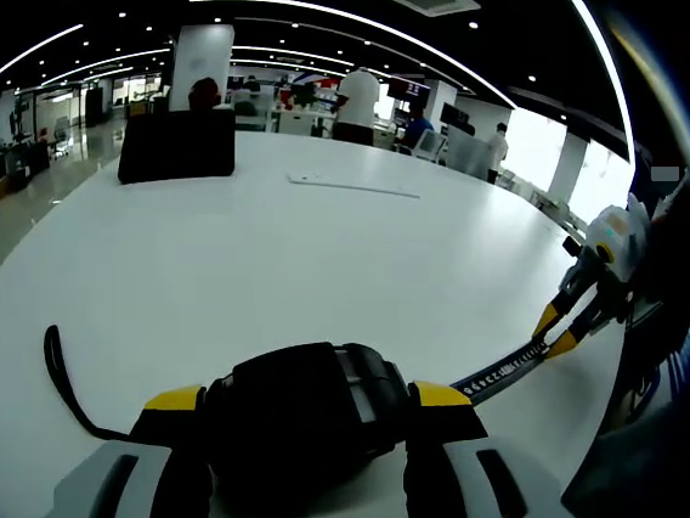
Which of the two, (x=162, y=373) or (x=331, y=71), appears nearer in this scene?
(x=162, y=373)

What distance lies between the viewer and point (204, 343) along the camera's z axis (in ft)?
0.507

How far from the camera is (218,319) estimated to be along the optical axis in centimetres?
17.5

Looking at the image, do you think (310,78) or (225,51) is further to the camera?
(310,78)

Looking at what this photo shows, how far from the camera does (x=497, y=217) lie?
664 mm

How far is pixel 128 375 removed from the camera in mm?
111

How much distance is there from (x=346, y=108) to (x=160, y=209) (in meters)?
2.658

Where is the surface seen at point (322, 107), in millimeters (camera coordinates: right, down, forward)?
(-294, -2325, 3477)

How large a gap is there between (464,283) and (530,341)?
0.381 feet

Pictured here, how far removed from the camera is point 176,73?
331.8cm

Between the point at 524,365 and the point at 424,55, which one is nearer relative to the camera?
the point at 524,365

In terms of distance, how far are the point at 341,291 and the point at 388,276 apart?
0.063 metres

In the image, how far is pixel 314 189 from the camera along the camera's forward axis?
44.3cm

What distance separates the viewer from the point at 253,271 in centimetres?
22.9

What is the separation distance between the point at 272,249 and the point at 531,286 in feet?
1.356

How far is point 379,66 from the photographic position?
5286mm

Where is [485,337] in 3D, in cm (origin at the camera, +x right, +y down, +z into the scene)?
(14.7, 7.9, 23.0)
